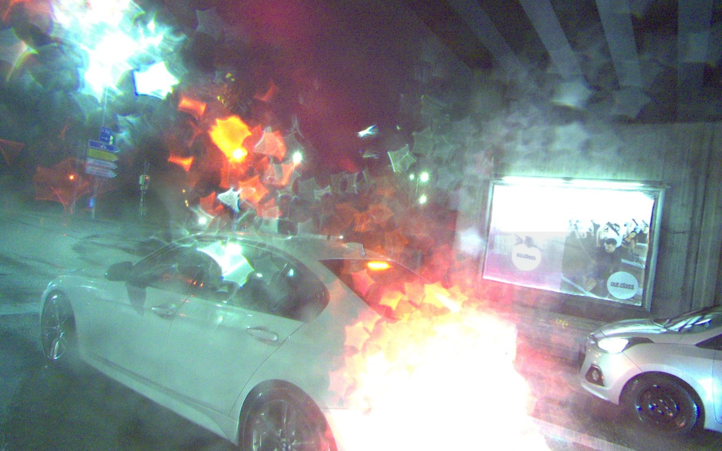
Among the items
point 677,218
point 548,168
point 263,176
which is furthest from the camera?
point 263,176

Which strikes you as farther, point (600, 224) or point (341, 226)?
point (341, 226)

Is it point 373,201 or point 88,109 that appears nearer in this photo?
point 88,109

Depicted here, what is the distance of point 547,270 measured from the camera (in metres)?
9.96

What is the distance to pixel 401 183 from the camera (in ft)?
129

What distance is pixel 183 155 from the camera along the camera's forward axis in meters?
40.9

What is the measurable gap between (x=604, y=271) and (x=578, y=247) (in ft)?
2.56

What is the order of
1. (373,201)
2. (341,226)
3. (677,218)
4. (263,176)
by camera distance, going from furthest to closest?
(341,226) > (373,201) > (263,176) > (677,218)

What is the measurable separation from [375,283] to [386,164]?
35.3 m

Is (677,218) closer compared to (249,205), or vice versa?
(677,218)

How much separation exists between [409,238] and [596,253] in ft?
23.8

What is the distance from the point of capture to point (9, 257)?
9233mm

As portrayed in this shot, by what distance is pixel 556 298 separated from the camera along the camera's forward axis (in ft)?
32.4

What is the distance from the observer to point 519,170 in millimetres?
10569

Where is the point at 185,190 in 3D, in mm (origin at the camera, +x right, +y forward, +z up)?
(-22220, 51675, 4265)

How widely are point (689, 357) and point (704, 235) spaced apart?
653 cm

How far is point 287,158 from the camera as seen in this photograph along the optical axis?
74.9 meters

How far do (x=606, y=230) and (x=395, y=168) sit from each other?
94.6 ft

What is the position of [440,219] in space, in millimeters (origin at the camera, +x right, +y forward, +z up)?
(3228, 16332, 237)

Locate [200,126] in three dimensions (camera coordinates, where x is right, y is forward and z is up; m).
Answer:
(-26.58, 67.70, 15.69)

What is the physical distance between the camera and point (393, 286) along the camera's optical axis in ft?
9.70

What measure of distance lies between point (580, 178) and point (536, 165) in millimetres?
1076

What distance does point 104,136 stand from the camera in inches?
984
